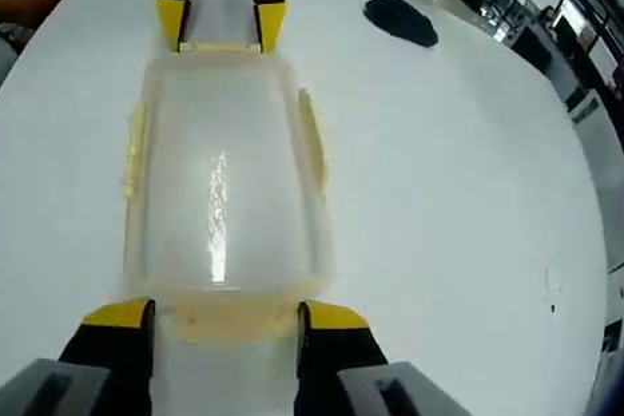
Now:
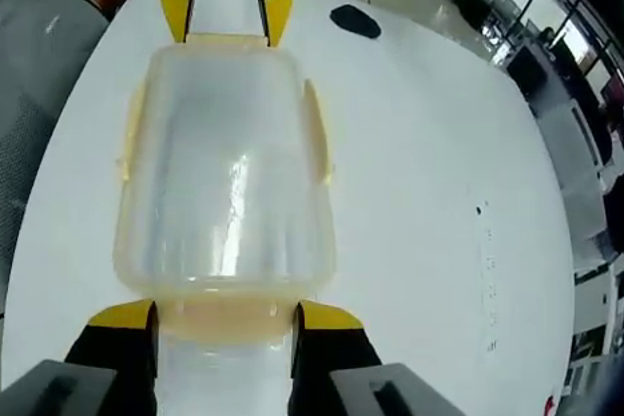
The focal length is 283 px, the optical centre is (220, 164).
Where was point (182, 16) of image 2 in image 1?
moved
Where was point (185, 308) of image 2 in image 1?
moved
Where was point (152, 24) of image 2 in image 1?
[76, 50]
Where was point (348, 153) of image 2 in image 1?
[430, 296]
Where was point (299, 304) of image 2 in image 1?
on the gripper
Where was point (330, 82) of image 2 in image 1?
[397, 142]
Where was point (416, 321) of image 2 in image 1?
out of view
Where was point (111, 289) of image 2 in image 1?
out of view
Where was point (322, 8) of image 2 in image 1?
out of view
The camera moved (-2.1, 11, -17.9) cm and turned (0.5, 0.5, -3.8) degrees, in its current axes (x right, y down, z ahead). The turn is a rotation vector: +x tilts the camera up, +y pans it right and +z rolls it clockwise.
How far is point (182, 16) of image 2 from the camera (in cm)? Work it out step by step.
Match in image 1: it moved, so can't triangulate
Depth: about 18.5 cm
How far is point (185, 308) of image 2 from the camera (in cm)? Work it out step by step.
Match in image 1: it moved, so can't triangulate
Depth: about 10.8 cm
